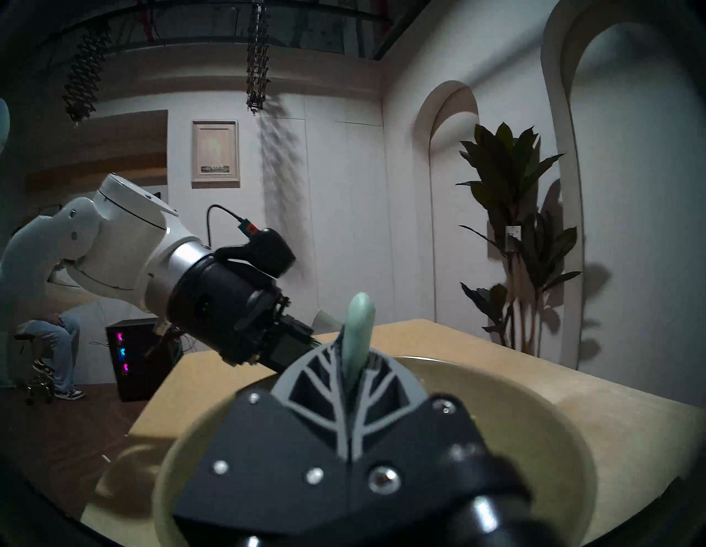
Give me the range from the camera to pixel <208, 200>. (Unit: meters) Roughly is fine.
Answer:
approximately 2.13 meters
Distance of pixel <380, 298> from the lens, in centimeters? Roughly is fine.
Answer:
approximately 266 centimeters
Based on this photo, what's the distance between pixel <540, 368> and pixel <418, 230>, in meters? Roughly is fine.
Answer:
approximately 2.08 meters
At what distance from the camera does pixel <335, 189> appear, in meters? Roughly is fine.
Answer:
approximately 2.48 meters
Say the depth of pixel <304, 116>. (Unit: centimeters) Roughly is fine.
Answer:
approximately 236 centimeters
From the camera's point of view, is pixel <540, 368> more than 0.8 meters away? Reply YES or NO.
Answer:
NO
